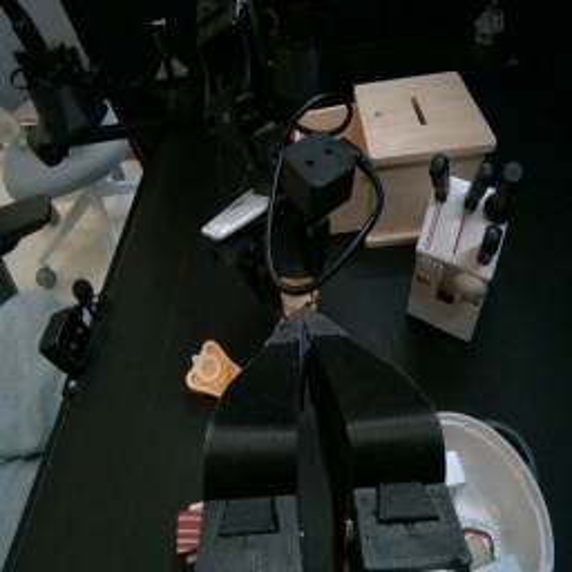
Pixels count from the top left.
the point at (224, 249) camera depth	34.4 centimetres
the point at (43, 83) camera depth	64.7 centimetres
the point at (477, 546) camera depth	29.5 centimetres
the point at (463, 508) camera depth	31.7 centimetres
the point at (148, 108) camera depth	86.2 centimetres
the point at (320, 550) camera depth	31.7 centimetres
